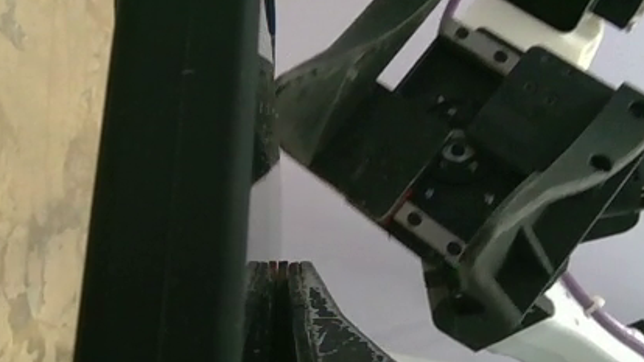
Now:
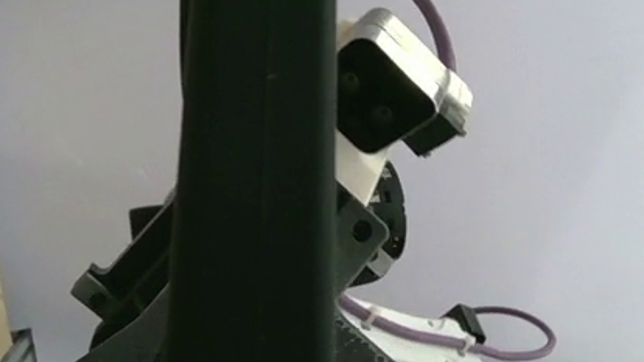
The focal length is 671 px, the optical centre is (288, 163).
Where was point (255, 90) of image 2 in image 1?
moved
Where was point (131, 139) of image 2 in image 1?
hidden
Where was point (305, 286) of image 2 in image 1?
on the gripper
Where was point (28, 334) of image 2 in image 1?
hidden
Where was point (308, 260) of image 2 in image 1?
on the gripper
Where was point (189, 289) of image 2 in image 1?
on the gripper
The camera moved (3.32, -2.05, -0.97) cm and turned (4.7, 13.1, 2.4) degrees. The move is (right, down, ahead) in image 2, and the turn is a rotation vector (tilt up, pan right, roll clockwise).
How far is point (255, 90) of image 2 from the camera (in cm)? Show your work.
In image 1: it moved, so can't triangulate
Estimated depth ≈ 6.5 cm
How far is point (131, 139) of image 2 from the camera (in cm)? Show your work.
In image 1: hidden, so can't triangulate
Estimated depth ≈ 76.9 cm
